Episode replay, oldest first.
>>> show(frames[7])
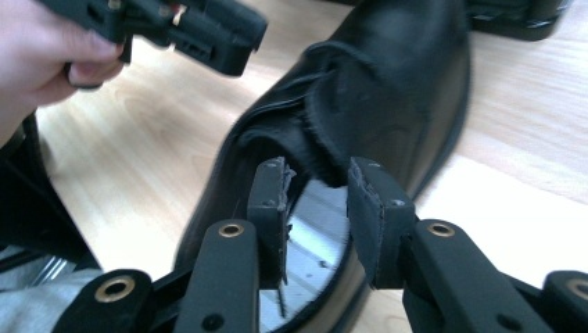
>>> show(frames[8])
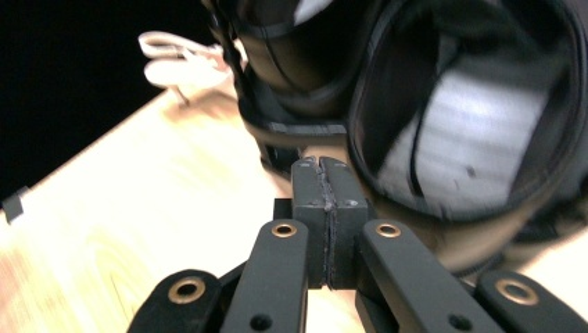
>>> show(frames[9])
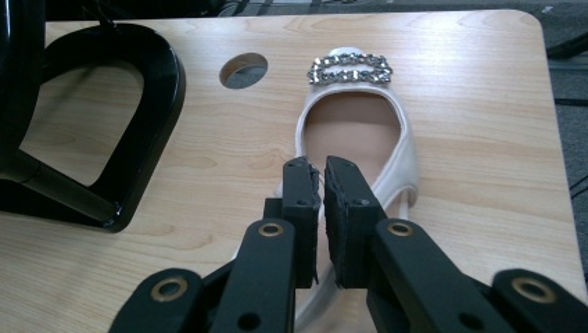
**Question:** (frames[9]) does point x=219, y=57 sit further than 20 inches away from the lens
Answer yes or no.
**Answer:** no

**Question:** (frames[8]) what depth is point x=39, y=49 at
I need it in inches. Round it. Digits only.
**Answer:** 33

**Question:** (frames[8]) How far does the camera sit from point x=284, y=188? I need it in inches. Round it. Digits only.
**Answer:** 13

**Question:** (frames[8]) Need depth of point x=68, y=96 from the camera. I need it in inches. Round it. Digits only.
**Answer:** 37

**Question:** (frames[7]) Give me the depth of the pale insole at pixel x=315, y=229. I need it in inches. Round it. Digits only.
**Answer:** 8

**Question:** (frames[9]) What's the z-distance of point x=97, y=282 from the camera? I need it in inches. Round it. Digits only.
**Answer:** 8

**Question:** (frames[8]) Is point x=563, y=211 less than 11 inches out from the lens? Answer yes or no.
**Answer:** yes

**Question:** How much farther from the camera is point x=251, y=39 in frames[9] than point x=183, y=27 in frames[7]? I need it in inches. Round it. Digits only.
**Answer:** 6

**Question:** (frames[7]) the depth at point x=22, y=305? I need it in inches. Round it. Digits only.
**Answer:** 10

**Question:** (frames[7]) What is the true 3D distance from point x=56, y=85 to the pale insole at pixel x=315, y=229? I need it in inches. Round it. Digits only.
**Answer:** 8

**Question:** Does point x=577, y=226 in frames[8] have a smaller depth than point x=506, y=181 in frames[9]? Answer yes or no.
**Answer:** yes

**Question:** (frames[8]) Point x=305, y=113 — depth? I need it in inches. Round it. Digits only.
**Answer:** 9

